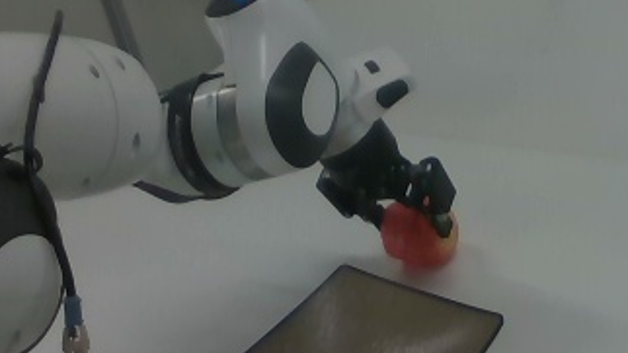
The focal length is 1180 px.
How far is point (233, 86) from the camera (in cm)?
98.6
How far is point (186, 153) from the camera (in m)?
0.999
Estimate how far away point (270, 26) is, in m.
1.002
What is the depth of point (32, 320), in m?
0.642
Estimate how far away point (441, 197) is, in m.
1.174
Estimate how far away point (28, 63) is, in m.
0.711
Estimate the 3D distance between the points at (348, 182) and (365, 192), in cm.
4.4
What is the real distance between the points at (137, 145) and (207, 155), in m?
0.211
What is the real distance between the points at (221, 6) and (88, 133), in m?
0.298
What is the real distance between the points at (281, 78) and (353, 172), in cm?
18.0
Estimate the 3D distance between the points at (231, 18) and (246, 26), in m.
0.016
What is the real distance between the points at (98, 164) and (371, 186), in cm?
45.8
